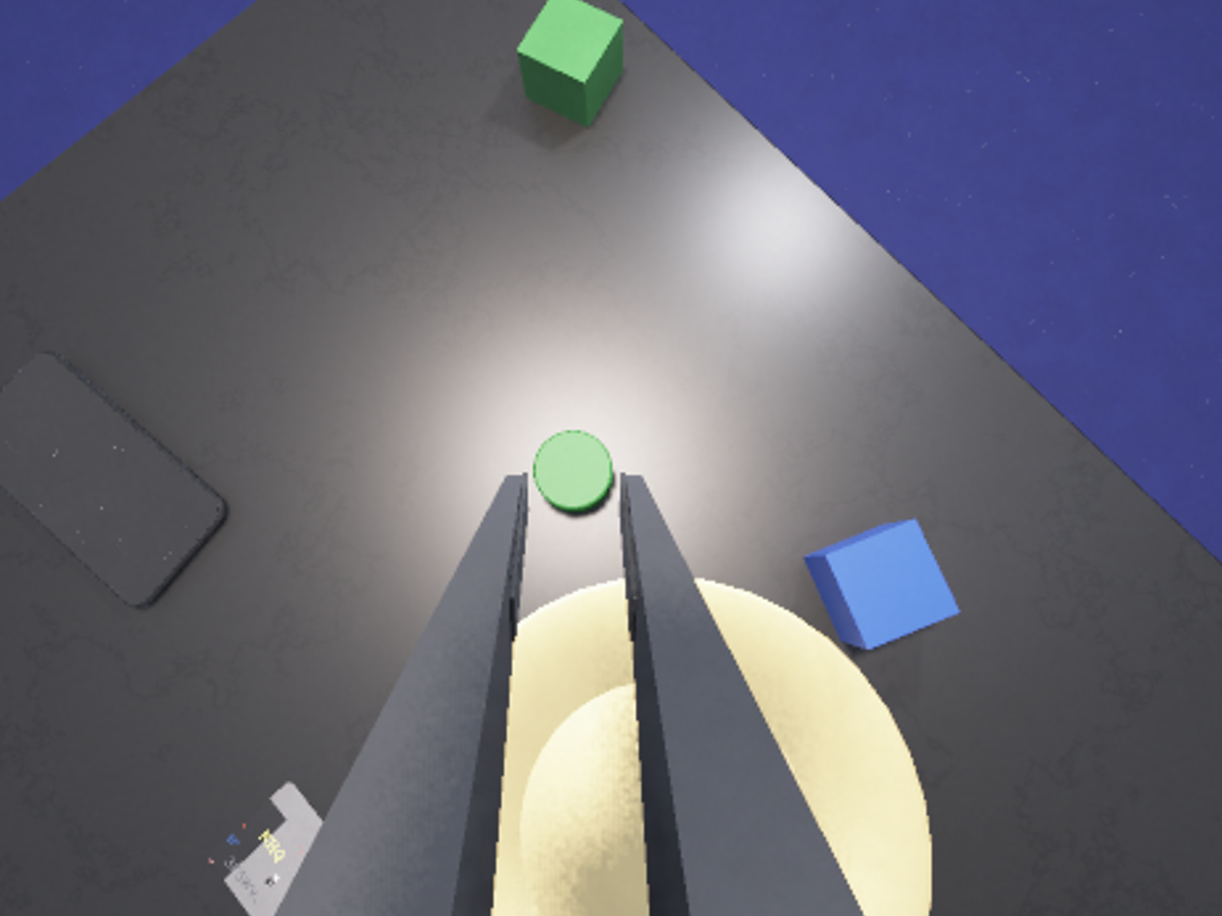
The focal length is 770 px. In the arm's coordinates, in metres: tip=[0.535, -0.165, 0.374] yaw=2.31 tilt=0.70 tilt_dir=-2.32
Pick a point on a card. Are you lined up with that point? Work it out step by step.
Card: at (267, 853)
Going straight down, the gripper lands at: (606, 544)
Gap right in the picture ≈ -0.168 m
Gap up in the picture ≈ -0.154 m
Picture right, in the arm's axes = (cos(yaw), sin(yaw)) = (cos(2.31), sin(2.31)) = (-0.674, 0.739)
Picture up, in the arm's axes = (-sin(yaw), cos(yaw)) = (-0.739, -0.674)
Move = gap right * picture right + gap up * picture up = -0.168 * (-0.674, 0.739) + (-0.154) * (-0.739, -0.674) = (0.227, -0.020) m
Target = tip + move = (0.535, -0.165) + (0.227, -0.020) = (0.762, -0.185) m
Distance to move = sqrt(0.227^2 + (-0.020)^2) = 0.228 m
Lined up (within 0.02 m)? 0.228 >= 0.02, so no
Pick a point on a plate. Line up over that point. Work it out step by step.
Plate: at (595, 777)
Going straight down, the gripper lands at: (606, 544)
Gap right in the picture ≈ -0.005 m
Gap up in the picture ≈ -0.114 m
Picture right, in the arm's axes = (cos(yaw), sin(yaw)) = (cos(2.31), sin(2.31)) = (-0.674, 0.739)
Picture up, in the arm's axes = (-sin(yaw), cos(yaw)) = (-0.739, -0.674)
Move = gap right * picture right + gap up * picture up = -0.005 * (-0.674, 0.739) + (-0.114) * (-0.739, -0.674) = (0.088, 0.073) m
Target = tip + move = (0.535, -0.165) + (0.088, 0.073) = (0.623, -0.092) m
Distance to move = sqrt(0.088^2 + 0.073^2) = 0.114 m
Lined up before the move (within 0.02 m)? 0.114 >= 0.02, so no
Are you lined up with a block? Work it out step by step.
Block: at (880, 584)
Going straight down, the gripper lands at: (606, 544)
Gap right in the picture ≈ 0.126 m
Gap up in the picture ≈ -0.019 m
Picture right, in the arm's axes = (cos(yaw), sin(yaw)) = (cos(2.31), sin(2.31)) = (-0.674, 0.739)
Picture up, in the arm's axes = (-sin(yaw), cos(yaw)) = (-0.739, -0.674)
Move = gap right * picture right + gap up * picture up = 0.126 * (-0.674, 0.739) + (-0.019) * (-0.739, -0.674) = (-0.071, 0.106) m
Target = tip + move = (0.535, -0.165) + (-0.071, 0.106) = (0.464, -0.059) m
Distance to move = sqrt((-0.071)^2 + 0.106^2) = 0.128 m
Lined up (within 0.02 m)? 0.128 >= 0.02, so no
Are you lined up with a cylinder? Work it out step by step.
Cylinder: at (574, 471)
Going straight down, the gripper lands at: (606, 544)
Gap right in the picture ≈ -0.016 m
Gap up in the picture ≈ 0.035 m
Picture right, in the arm's axes = (cos(yaw), sin(yaw)) = (cos(2.31), sin(2.31)) = (-0.674, 0.739)
Picture up, in the arm's axes = (-sin(yaw), cos(yaw)) = (-0.739, -0.674)
Move = gap right * picture right + gap up * picture up = -0.016 * (-0.674, 0.739) + 0.035 * (-0.739, -0.674) = (-0.015, -0.035) m
Target = tip + move = (0.535, -0.165) + (-0.015, -0.035) = (0.520, -0.200) m
Distance to move = sqrt((-0.015)^2 + (-0.035)^2) = 0.038 m
Lined up (within 0.02 m)? 0.038 >= 0.02, so no
